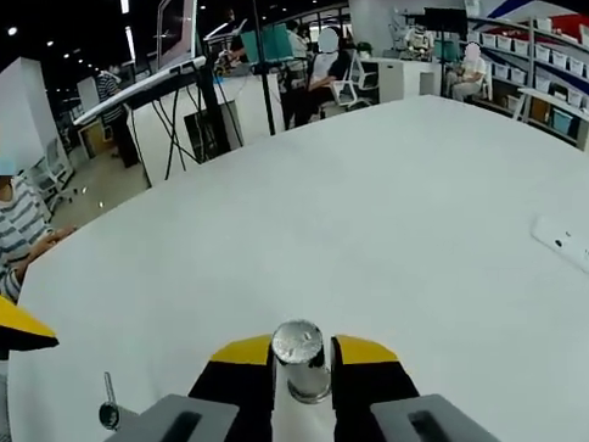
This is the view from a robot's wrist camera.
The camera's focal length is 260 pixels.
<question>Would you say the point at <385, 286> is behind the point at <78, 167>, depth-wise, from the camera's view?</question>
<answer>No</answer>
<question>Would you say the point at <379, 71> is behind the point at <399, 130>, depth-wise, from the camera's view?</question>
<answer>Yes</answer>
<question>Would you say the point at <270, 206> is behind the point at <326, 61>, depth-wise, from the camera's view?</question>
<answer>No</answer>
